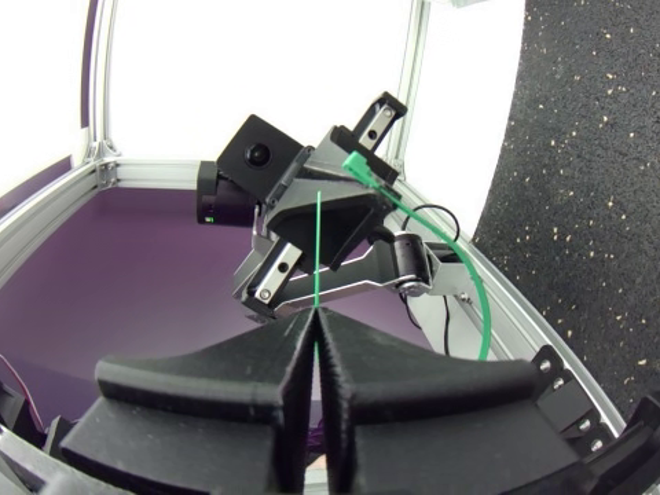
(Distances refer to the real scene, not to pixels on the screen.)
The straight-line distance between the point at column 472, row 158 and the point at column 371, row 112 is 36.2 cm.
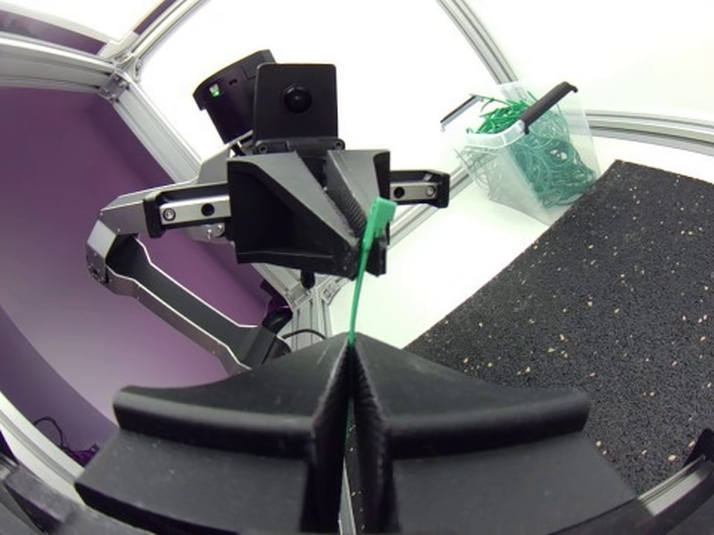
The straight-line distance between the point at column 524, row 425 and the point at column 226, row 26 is 85.9 cm.
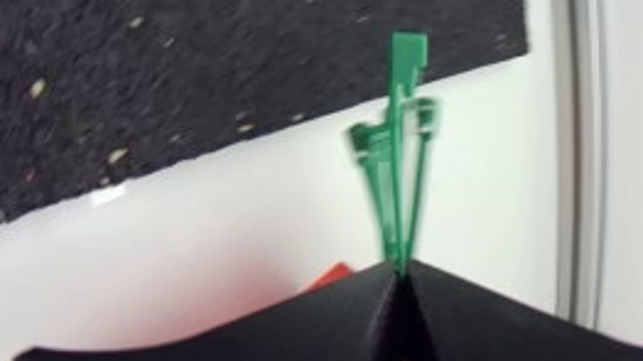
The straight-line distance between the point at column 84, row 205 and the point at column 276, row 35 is 10.4 cm.
